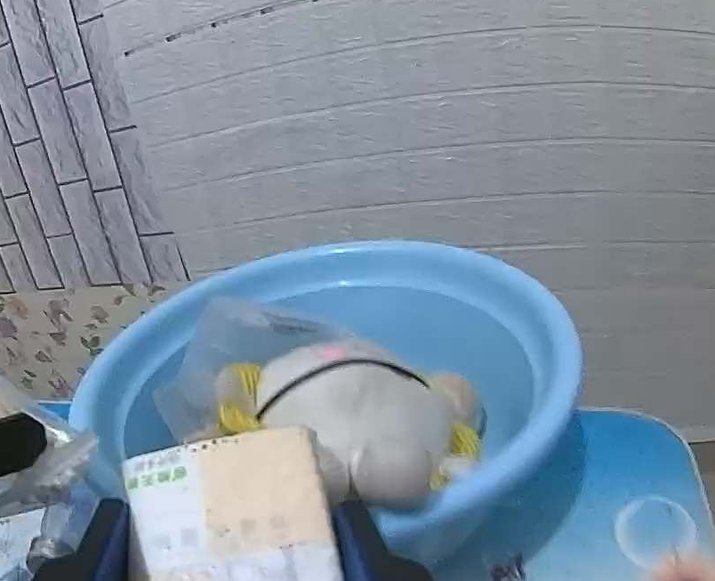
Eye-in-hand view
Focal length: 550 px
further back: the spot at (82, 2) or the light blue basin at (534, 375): spot at (82, 2)
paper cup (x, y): not in this picture
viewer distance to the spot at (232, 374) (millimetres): 209
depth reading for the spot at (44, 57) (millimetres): 737
